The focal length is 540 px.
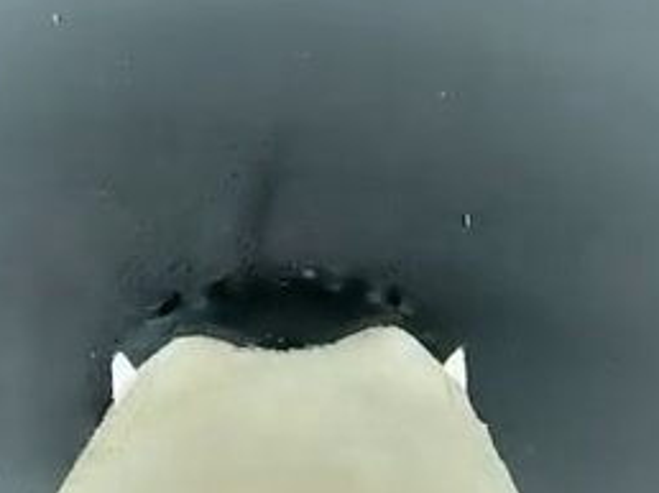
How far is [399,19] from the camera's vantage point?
0.155 meters

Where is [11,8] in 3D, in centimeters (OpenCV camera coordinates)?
(-10.2, -8.6, 14.7)

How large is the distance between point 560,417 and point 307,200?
0.320 ft

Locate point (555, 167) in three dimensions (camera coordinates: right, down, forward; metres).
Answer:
(0.069, -0.026, 0.154)

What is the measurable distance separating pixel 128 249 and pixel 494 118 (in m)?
0.112

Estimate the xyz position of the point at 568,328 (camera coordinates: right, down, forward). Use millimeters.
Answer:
(72, 22, 149)

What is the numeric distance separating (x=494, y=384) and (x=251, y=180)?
88 millimetres

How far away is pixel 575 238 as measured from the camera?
0.152 meters

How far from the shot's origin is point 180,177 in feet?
0.476

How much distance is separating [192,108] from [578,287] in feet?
0.404

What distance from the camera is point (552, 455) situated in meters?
0.145

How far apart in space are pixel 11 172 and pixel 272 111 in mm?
79

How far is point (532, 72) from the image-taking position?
157 millimetres

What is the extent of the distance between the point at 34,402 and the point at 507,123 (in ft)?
0.531

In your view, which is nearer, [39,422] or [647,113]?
[39,422]

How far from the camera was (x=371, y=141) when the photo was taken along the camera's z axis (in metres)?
0.150

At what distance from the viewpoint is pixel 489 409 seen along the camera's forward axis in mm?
144

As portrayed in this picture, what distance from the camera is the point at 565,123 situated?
0.156 m

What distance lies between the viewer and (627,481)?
146 millimetres
